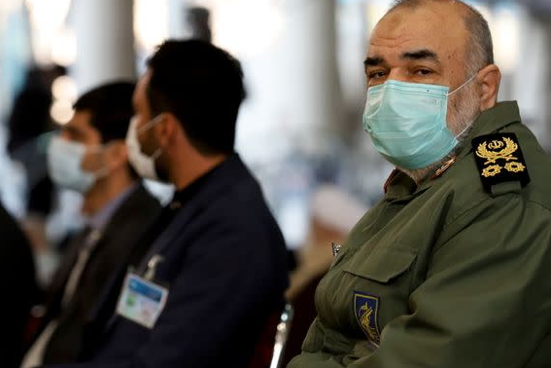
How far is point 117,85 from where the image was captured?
24.6 feet

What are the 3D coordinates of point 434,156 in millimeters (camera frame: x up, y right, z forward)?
(56, 323, 4230)

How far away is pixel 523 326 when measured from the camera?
3561 millimetres

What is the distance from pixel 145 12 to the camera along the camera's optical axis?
1972cm

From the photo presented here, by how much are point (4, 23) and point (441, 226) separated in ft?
43.3

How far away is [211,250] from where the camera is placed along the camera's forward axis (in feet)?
17.7

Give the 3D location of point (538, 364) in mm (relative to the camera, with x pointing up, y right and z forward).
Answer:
(-320, 468, 3716)

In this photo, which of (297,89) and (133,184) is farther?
(297,89)

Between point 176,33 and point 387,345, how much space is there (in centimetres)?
1667

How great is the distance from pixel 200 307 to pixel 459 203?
5.12 ft

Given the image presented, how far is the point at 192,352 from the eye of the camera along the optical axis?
206 inches

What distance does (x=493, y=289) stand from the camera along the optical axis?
3561 millimetres

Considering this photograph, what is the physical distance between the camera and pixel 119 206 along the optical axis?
23.2 ft

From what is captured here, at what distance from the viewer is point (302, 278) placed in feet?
26.8

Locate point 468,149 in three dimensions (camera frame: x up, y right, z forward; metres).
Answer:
(0.07, 0.37, 4.02)

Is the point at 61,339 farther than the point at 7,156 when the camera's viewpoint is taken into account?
No

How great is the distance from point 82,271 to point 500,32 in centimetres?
2385

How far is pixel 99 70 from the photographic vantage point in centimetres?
1843

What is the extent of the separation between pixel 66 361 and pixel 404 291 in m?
2.58

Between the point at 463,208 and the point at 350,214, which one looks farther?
the point at 350,214

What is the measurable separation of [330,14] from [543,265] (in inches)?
830

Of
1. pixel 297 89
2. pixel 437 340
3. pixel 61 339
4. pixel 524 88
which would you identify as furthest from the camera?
pixel 524 88

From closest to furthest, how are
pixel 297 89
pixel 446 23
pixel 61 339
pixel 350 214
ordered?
pixel 446 23 → pixel 61 339 → pixel 350 214 → pixel 297 89
